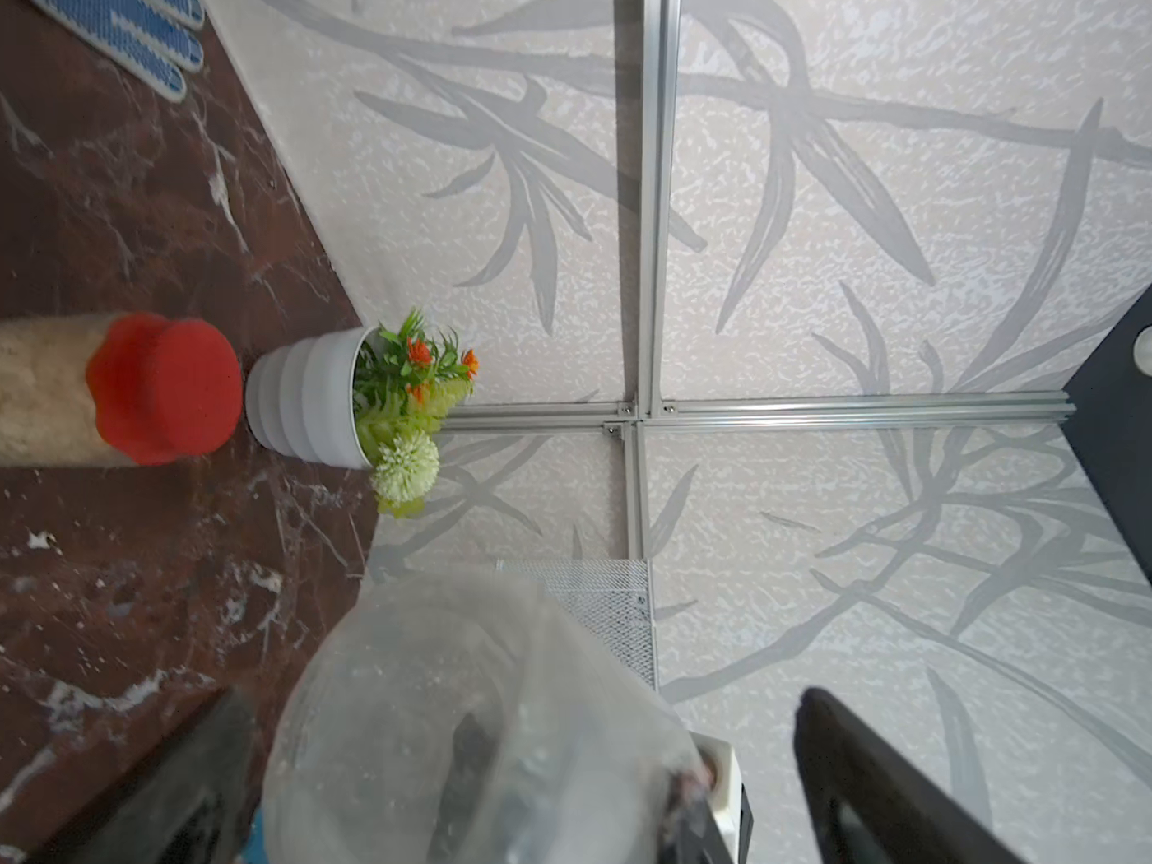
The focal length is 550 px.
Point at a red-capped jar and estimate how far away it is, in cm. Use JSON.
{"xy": [83, 392], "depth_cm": 25.3}
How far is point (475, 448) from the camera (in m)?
0.896
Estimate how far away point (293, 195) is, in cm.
58.7
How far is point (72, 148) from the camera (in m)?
0.352
